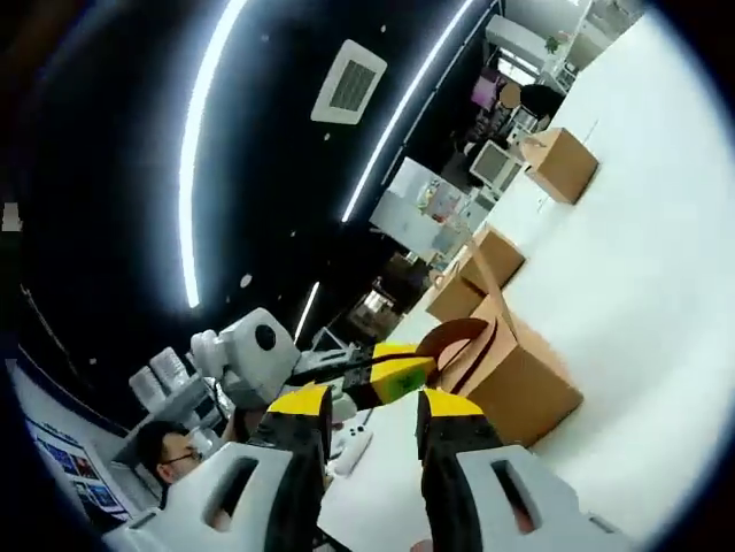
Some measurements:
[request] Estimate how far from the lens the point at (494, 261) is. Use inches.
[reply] 14.8
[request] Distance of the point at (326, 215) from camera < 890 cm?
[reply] yes
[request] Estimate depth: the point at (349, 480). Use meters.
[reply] 0.341
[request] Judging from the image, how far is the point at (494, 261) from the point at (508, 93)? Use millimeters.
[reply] 2403
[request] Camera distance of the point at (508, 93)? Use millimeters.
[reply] 1575
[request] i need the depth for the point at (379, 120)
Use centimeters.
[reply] 302.5
